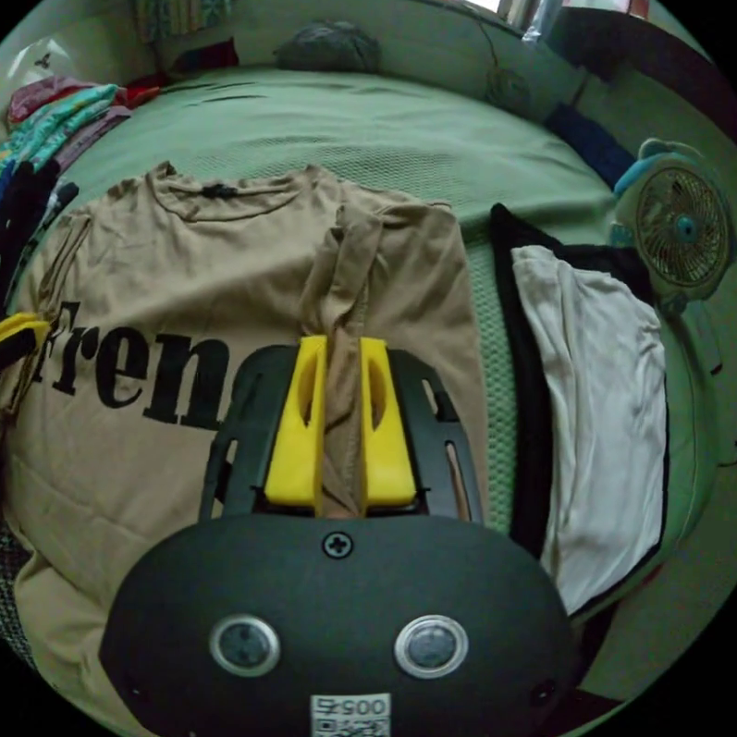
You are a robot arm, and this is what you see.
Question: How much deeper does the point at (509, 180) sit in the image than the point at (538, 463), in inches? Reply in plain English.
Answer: That's about 6.1 in.

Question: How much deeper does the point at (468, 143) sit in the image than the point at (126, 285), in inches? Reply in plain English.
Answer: That's about 7.8 in.

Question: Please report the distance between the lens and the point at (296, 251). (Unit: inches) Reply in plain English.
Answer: I'd estimate 7.3 in.

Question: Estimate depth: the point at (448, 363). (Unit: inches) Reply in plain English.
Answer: Roughly 7.0 in.

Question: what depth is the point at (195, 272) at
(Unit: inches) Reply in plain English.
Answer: 6.9 in, roughly.

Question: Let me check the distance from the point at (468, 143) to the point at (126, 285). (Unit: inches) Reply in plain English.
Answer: Best guess: 22.9 in.

